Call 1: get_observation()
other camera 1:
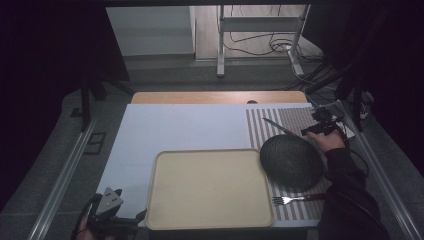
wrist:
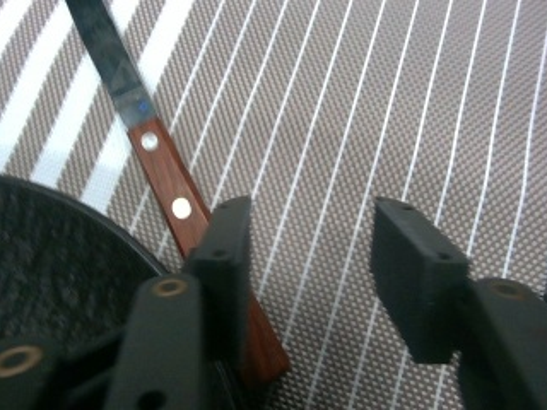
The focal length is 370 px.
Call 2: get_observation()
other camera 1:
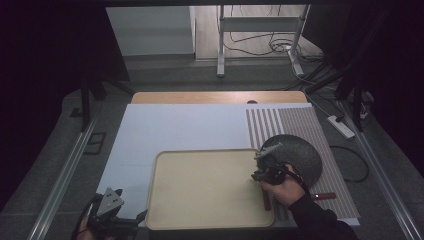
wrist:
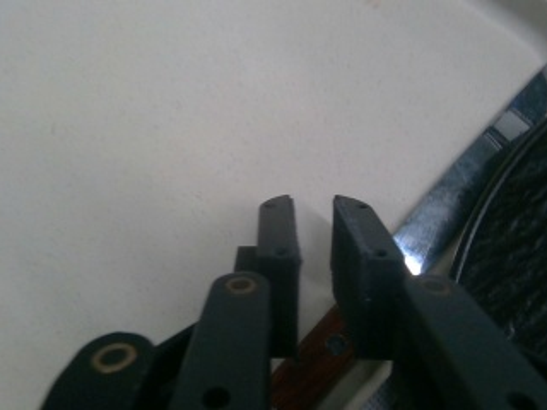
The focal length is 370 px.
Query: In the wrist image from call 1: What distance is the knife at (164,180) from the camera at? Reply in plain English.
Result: 13.1 cm from the camera.
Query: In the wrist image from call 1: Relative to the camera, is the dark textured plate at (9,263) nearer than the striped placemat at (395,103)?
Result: Yes.
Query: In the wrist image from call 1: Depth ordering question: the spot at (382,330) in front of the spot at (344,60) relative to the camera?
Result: Yes.
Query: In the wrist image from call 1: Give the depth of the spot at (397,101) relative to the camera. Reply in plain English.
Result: Estimated at 13.6 cm.
